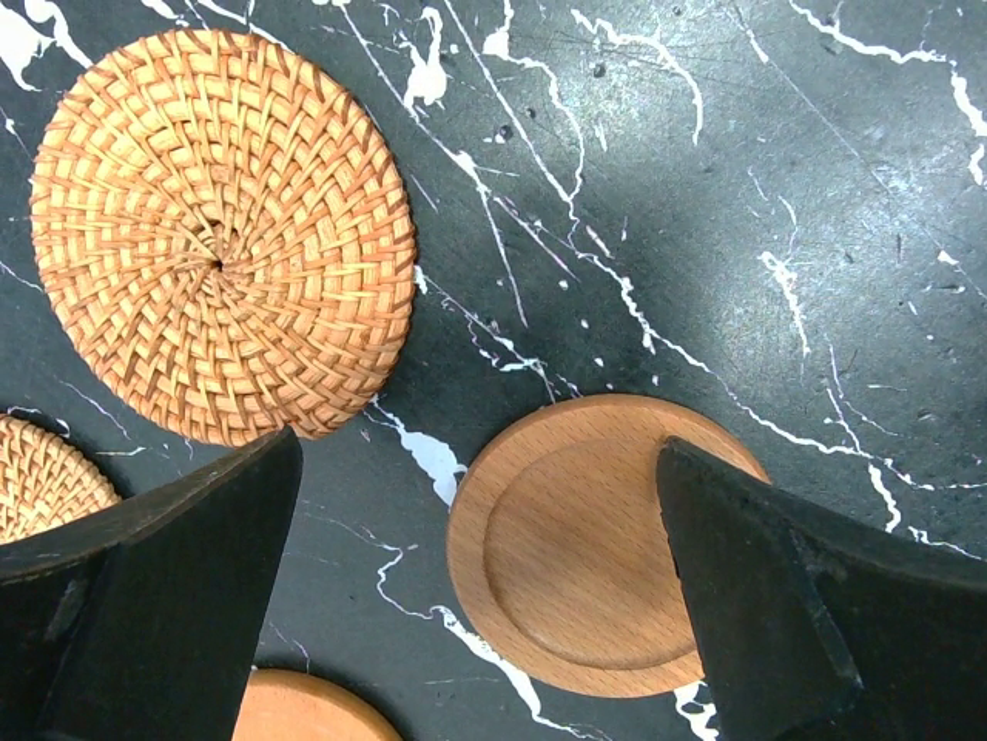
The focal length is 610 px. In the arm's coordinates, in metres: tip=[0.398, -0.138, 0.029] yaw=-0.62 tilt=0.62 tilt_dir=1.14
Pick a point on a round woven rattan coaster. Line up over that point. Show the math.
Round woven rattan coaster: at (53, 487)
Going straight down, the gripper lands at: (484, 429)
Offset right in the image ≈ -0.133 m
Offset up in the image ≈ -0.024 m
Image right, in the arm's axes = (cos(yaw), sin(yaw)) = (cos(-0.62), sin(-0.62)) = (0.814, -0.581)
Image up, in the arm's axes = (-sin(yaw), cos(yaw)) = (0.581, 0.814)
Move = offset right · image right + offset up · image up = -0.133 · (0.814, -0.581) + (-0.024) · (0.581, 0.814) = (-0.122, 0.058) m
Goal = tip + move = (0.398, -0.138) + (-0.122, 0.058) = (0.276, -0.080) m
Length of the move = √((-0.122)² + 0.058²) = 0.135 m
Lined up to begin with (within 0.02 m)? 0.135 ≥ 0.02, so no
